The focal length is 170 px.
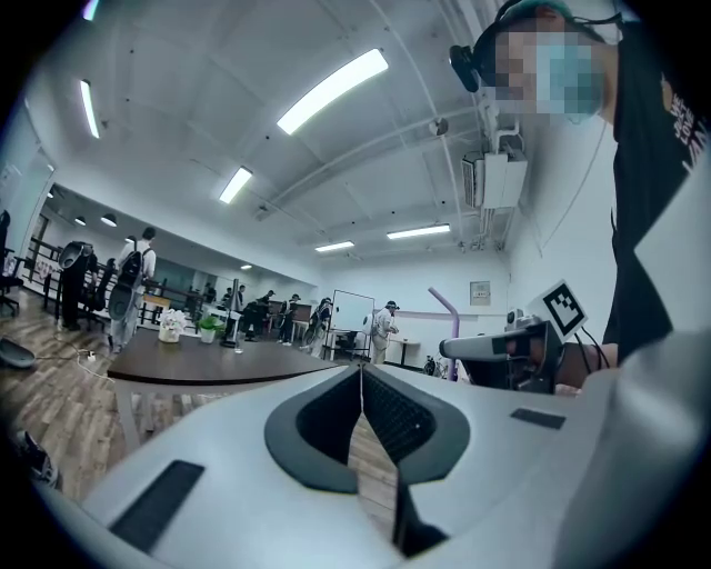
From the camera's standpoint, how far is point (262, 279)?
5.927 meters

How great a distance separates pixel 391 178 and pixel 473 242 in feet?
7.567

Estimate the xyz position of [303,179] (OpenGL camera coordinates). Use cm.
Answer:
(-97.6, 192.3, -271.0)

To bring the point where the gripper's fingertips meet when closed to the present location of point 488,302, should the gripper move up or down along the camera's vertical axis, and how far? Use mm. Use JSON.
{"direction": "down", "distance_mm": 361}

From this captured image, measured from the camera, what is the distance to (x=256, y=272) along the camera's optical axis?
226.64 inches

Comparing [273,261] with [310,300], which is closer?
[273,261]

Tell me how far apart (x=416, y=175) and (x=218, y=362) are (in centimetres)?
328.4

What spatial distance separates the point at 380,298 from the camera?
4.505m

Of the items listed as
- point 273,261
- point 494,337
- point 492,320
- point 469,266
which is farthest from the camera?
point 273,261

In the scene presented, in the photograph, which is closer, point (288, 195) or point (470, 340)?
point (470, 340)

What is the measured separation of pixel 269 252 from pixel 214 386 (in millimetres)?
4627

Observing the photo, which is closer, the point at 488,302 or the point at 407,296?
the point at 488,302

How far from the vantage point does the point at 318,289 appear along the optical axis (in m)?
5.717

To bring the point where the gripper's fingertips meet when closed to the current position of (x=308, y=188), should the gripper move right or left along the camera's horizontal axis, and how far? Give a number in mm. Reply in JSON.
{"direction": "left", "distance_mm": 970}

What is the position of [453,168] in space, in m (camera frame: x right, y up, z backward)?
(1.481, 1.778, -2.060)

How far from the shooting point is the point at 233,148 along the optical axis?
213.7 centimetres

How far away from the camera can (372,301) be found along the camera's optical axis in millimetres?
4332

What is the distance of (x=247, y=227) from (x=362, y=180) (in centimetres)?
327.9

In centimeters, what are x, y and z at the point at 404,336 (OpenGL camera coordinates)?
(117.6, -128.5, -394.3)

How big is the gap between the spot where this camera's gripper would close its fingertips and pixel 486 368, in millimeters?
210

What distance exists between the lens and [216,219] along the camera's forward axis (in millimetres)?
3231

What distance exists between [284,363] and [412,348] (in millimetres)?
3462

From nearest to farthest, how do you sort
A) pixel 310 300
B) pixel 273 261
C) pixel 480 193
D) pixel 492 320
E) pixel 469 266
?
pixel 480 193, pixel 492 320, pixel 469 266, pixel 273 261, pixel 310 300

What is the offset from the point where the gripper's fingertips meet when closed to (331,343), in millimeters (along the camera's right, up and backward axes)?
(-632, -1417, -3842)

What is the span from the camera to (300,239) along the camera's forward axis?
5.213 meters

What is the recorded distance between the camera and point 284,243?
486.6 centimetres

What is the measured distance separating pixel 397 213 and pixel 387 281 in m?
1.822
